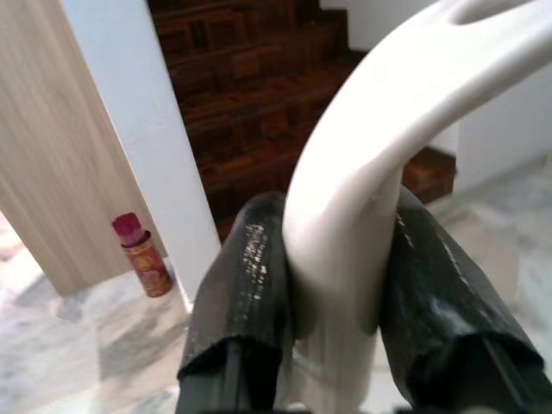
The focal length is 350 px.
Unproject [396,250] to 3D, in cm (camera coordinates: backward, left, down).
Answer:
(-6.6, -2.3, 0.9)

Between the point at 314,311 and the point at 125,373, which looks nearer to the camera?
the point at 314,311

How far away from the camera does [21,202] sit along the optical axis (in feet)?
3.705

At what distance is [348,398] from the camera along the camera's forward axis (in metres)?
0.088

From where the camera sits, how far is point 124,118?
2.562ft

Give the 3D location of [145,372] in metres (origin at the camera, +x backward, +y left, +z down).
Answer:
(-0.986, 0.374, 0.485)

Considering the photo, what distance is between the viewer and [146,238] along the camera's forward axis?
1146 mm

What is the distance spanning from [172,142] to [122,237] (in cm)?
45.6

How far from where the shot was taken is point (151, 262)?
3.842 feet

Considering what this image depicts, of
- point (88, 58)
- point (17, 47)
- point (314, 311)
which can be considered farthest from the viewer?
point (17, 47)

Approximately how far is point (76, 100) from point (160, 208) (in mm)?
480

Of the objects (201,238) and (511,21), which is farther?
(201,238)

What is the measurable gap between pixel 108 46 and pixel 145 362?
0.843 m

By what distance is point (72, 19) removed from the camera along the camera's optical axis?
2.157 ft

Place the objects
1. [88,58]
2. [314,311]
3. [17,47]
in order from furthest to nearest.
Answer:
[17,47] → [88,58] → [314,311]

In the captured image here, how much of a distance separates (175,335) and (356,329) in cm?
113.0

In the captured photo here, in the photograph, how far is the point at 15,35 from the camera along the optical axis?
93.3 centimetres

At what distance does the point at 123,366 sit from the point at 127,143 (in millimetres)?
659

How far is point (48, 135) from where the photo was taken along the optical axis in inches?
42.12

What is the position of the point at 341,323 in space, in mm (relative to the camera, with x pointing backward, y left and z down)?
(-71, -13, 25)

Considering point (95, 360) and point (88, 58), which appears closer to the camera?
point (88, 58)

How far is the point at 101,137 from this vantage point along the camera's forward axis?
3.704ft
